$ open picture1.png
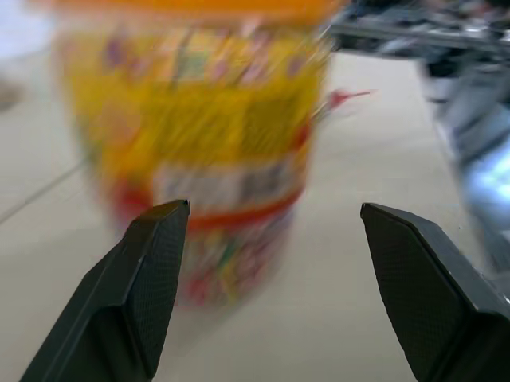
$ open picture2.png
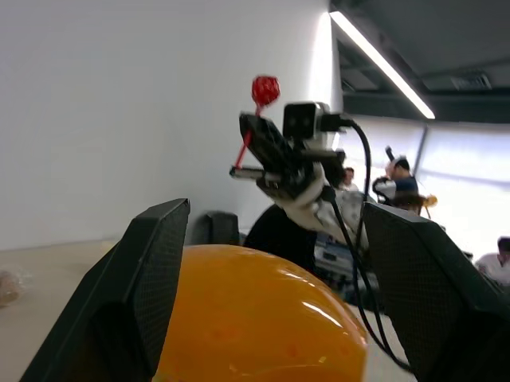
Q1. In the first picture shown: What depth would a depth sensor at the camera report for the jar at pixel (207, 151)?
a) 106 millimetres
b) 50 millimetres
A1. a

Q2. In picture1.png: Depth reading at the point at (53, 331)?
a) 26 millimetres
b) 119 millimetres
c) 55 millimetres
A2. c

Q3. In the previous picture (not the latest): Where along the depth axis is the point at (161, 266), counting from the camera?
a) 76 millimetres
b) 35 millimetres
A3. a

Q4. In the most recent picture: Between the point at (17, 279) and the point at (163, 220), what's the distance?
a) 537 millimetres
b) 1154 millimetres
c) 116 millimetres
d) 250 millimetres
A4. a

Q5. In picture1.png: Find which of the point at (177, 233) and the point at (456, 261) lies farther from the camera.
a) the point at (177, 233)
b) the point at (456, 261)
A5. a

